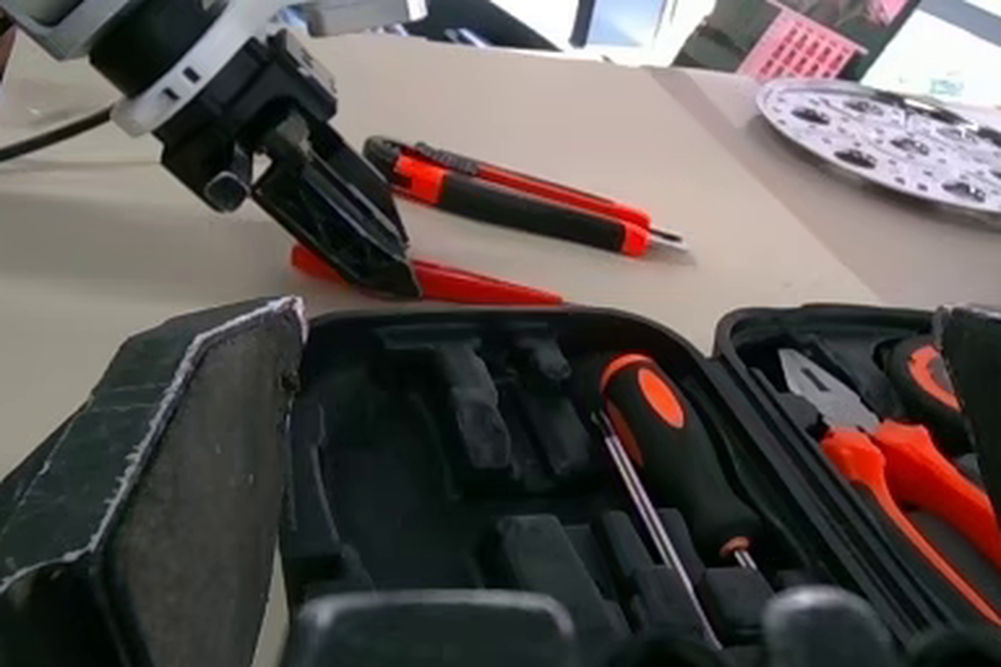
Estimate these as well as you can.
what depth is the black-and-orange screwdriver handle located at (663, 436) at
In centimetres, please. That's 30.6 cm.
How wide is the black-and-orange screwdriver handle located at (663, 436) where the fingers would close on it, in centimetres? Around 2.4 cm across.
